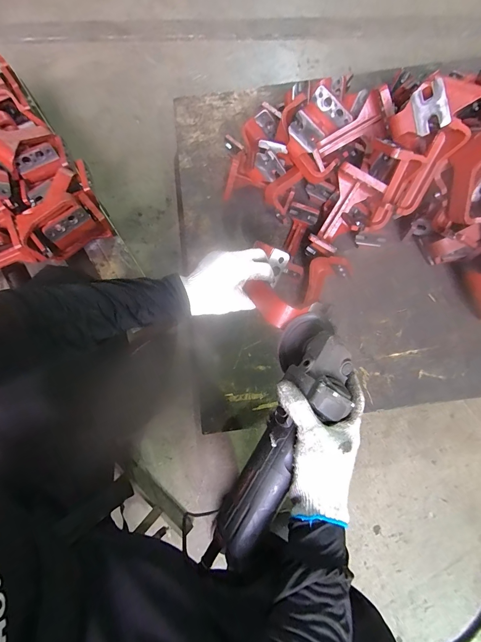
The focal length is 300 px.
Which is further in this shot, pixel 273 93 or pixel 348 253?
pixel 273 93

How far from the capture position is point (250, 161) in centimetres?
77.5

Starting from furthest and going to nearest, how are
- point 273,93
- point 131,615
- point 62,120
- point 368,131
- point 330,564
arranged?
1. point 62,120
2. point 273,93
3. point 368,131
4. point 131,615
5. point 330,564

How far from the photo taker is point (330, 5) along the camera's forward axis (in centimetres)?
118.3

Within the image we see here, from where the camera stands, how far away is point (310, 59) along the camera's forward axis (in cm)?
113.2

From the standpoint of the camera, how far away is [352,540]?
2.224 feet

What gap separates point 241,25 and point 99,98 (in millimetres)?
638

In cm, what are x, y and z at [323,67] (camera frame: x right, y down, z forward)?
(31.3, -95.5, 112.9)

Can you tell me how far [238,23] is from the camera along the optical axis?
3.920 ft

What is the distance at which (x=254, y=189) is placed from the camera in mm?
806

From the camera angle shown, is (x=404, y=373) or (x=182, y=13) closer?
(x=404, y=373)

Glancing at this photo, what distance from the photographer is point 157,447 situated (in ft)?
2.473

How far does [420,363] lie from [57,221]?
0.896 m

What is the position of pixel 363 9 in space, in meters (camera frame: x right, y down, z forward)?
(0.498, -1.253, 1.208)

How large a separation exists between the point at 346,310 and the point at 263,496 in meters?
0.504

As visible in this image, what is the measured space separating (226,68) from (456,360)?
4.325ft

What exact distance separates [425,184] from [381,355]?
1.212ft

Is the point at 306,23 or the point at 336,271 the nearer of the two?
the point at 336,271

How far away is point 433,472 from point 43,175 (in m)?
1.230

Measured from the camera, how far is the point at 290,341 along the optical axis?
393 millimetres

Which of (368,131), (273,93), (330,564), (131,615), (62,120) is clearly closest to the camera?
(330,564)

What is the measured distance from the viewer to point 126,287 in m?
0.385

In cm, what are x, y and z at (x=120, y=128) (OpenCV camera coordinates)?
(-43.1, -69.2, 107.7)
